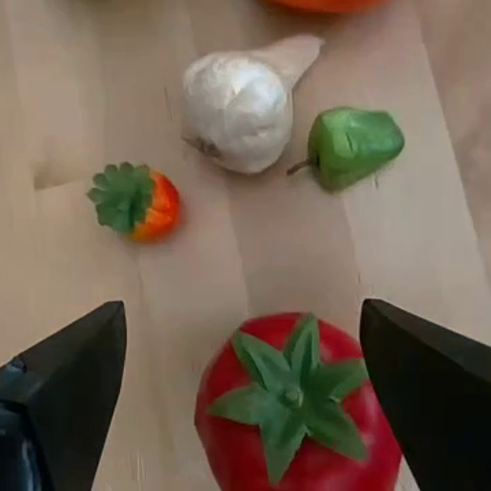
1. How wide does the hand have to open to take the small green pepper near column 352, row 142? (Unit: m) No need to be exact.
0.03 m
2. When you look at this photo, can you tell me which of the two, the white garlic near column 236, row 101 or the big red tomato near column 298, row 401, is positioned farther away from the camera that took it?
the white garlic
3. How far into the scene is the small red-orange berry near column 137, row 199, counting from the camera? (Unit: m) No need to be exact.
0.18 m
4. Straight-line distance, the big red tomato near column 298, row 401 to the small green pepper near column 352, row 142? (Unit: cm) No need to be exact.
9 cm
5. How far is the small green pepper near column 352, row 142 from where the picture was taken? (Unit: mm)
161 mm
